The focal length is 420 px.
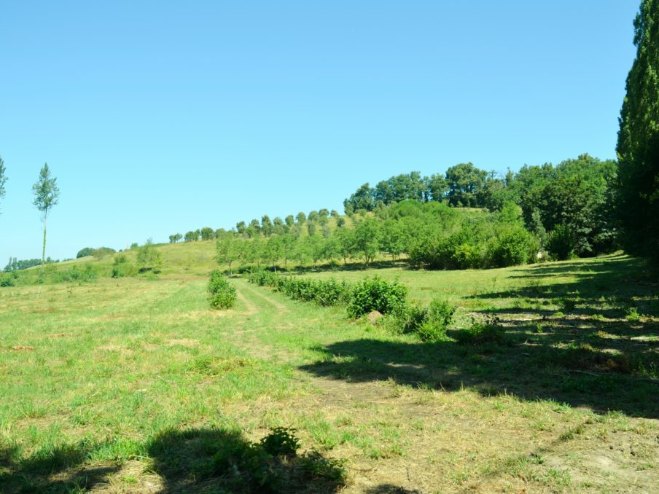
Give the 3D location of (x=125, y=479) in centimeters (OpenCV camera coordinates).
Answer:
(-249, 284, 516)

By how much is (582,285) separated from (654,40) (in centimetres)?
2101

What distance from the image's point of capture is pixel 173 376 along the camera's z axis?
413 inches

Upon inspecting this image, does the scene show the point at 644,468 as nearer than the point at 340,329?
Yes

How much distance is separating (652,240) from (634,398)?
2187 cm

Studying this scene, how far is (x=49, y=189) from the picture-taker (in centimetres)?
7864

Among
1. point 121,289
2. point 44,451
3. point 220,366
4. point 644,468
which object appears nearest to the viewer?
point 644,468

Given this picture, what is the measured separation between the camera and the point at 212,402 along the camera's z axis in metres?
8.10

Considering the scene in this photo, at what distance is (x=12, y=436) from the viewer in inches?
258

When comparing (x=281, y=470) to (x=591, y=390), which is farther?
(x=591, y=390)

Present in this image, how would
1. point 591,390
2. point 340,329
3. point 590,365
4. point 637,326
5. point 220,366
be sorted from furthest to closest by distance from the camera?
point 340,329, point 637,326, point 220,366, point 590,365, point 591,390

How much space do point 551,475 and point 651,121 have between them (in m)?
37.2

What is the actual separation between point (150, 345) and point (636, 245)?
28.2 m

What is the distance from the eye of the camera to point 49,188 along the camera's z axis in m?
78.6

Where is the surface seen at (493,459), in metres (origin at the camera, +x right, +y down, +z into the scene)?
(2.06, 2.67, 5.27)

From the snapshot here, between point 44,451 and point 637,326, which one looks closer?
point 44,451

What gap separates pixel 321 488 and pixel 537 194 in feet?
275

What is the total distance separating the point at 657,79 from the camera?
31.7 m

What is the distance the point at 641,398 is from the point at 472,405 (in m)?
2.78

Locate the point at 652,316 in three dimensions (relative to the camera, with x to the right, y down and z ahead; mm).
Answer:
(11463, 2476, 14853)

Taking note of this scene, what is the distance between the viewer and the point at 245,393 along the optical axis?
8.61 metres

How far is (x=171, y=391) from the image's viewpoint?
29.4ft

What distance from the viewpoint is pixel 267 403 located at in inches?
317
